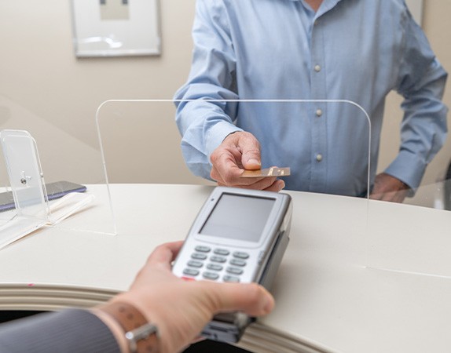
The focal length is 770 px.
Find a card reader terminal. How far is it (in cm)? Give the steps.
Position in the image: (235, 246)
Opposite edges: (203, 334), (255, 191)
Size in the image = √((255 − 203)² + (334 − 191)²) = 152 px
Actual size ≈ 18.6 cm
Distance from the camera = focal length × actual size ÷ size in the image = 770 × 18.6 ÷ 152 = 94.2 cm
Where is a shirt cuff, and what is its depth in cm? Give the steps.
Position in the image: (408, 169)
Opposite edges: (397, 156), (419, 186)
Size in the image = √((419 − 397)² + (186 − 156)²) = 37 px
Actual size ≈ 6.5 cm
Distance from the camera = focal length × actual size ÷ size in the image = 770 × 6.5 ÷ 37 = 135.3 cm
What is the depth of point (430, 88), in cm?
136.4
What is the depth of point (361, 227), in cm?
111.1
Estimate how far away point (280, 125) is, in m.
1.18
